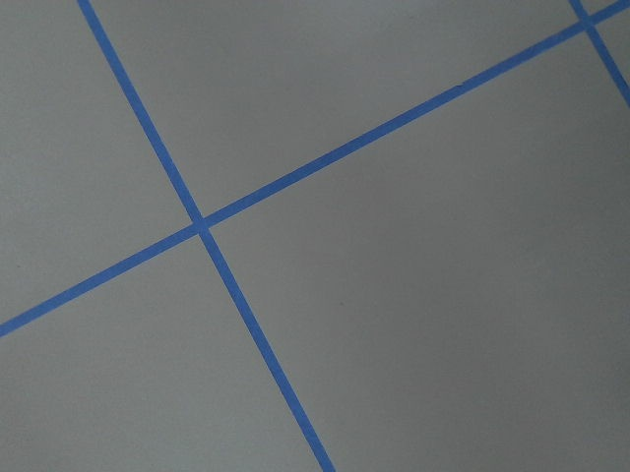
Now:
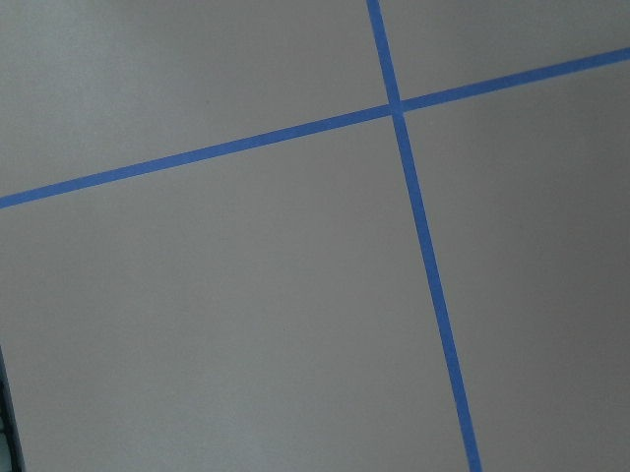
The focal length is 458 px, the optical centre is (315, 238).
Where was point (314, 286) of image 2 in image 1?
[170, 413]
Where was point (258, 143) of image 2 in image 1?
[79, 291]
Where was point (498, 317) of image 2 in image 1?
[345, 390]
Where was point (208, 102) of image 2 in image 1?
[19, 266]
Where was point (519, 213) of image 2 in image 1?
[337, 292]
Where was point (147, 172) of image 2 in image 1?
out of view
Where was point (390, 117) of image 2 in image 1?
[197, 236]
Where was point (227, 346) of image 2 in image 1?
out of view
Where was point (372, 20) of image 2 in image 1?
[157, 150]
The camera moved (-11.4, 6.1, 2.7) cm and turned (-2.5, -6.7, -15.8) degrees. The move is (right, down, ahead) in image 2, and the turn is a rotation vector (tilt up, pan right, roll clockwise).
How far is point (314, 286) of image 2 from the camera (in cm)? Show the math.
Match in image 1: (170, 413)
Lens distortion: small
Corrected for the turn = (170, 413) rotated by (2.5, 6.7, 15.8) degrees = (191, 349)
Shift in x = 191 - 314 = -123 px
Pixels from centre = 191 - 315 = -124 px
Depth = (focal length * move right - pixels from centre * move ahead) / shift = (458 * (-11.4) - (-124) * 2.7) / (-123) = (-5221.2 - (-334.8)) / (-123) = -4886.4 / (-123) = 39.7 cm
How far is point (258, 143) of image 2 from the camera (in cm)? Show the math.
Match in image 1: (79, 291)
Lens distortion: small
Corrected for the turn = (79, 291) rotated by (2.5, 6.7, 15.8) degrees = (140, 213)
Shift in x = 140 - 258 = -118 px
Pixels from centre = 140 - 315 = -175 px
Depth = (focal length * move right - pixels from centre * move ahead) / shift = (458 * (-11.4) - (-175) * 2.7) / (-118) = (-5221.2 - (-472.5)) / (-118) = -4748.7 / (-118) = 40.2 cm
